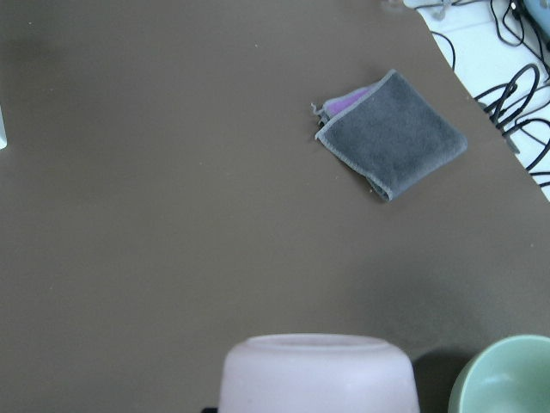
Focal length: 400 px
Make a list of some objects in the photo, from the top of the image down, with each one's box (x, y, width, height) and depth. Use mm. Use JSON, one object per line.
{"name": "gray cloth", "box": [315, 70, 153, 130], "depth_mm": 474}
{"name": "white plastic object", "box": [218, 334, 201, 79], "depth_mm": 102}

